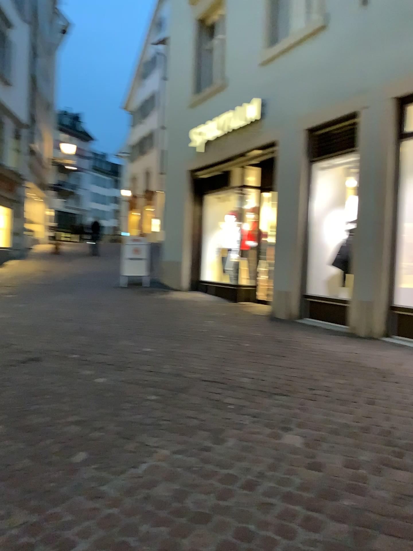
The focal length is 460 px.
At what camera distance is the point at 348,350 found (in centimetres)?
448

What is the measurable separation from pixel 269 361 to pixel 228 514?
220 cm

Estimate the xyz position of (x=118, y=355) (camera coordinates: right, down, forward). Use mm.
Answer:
(-864, 847, 4516)

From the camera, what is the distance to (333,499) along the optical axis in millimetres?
2076

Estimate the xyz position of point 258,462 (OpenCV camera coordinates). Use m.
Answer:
(0.28, 1.02, 2.42)

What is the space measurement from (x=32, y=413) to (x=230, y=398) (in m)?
1.39

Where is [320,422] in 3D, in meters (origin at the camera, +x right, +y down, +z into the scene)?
(0.72, 0.95, 2.86)

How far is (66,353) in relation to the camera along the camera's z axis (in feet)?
15.2

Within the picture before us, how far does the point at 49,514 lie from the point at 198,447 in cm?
86

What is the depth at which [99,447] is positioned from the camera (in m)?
2.64

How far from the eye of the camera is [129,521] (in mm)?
1997

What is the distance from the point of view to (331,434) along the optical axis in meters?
2.68

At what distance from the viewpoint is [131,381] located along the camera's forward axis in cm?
375

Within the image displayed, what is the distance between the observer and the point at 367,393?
129 inches

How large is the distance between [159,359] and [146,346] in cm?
50

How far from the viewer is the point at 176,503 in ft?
6.89

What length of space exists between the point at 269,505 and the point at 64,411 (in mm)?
1706
